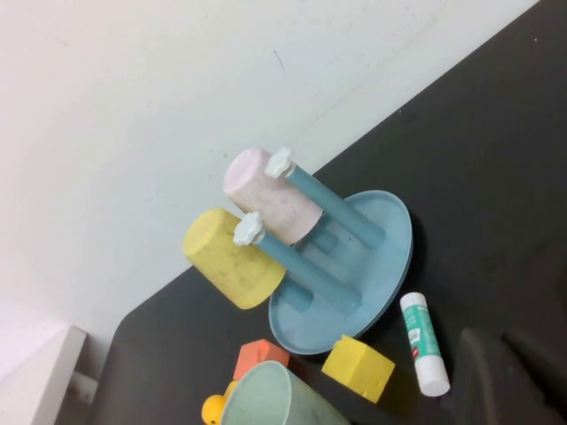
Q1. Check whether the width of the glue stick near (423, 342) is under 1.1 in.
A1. yes

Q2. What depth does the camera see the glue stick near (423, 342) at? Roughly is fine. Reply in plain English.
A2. I'd say 13 in.

